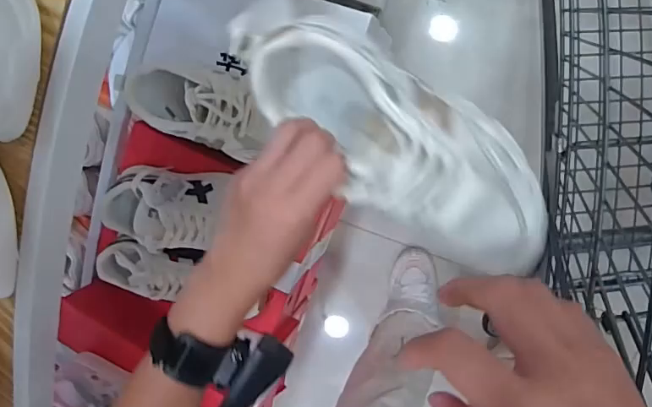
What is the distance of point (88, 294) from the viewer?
2.347 ft

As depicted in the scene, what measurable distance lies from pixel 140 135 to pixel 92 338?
0.979 ft

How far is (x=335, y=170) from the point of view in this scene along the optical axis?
313 millimetres

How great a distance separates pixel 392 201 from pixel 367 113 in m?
0.070

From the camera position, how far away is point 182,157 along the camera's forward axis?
2.212 feet

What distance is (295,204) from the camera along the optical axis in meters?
0.312

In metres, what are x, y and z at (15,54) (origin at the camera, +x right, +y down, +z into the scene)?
(-0.143, -0.061, 0.200)

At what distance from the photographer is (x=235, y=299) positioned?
1.099 ft

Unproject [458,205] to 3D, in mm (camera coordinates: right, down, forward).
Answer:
(88, 3, 342)

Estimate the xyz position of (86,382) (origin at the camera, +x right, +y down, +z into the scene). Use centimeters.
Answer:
(-31.2, 24.4, 60.4)

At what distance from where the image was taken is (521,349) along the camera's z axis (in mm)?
185

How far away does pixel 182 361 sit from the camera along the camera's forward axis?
32.7 centimetres

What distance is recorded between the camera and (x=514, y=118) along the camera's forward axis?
3.058 feet

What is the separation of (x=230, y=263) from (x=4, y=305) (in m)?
0.153

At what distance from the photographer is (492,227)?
34.4 centimetres
